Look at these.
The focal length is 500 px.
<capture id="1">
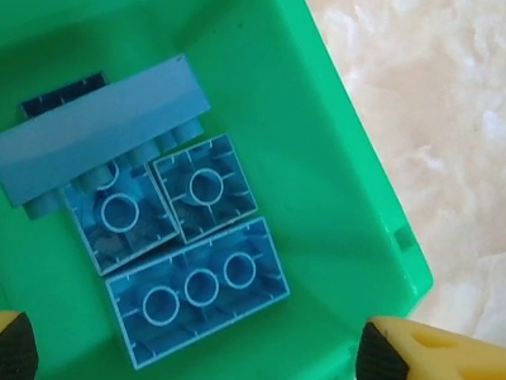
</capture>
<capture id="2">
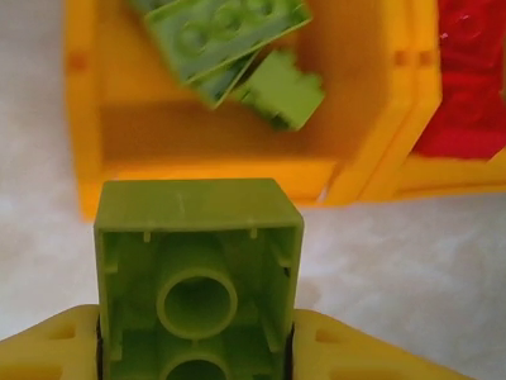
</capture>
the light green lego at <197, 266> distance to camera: 3 in.
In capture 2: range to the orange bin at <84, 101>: 6 in.
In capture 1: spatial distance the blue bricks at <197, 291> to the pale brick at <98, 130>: 3 in.
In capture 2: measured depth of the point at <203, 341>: 3 in.
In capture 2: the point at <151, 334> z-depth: 3 in.
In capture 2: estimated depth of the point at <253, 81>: 8 in.
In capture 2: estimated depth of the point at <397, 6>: 7 in.
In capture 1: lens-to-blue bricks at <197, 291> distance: 7 in.
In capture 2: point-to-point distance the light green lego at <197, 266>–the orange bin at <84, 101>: 4 in.
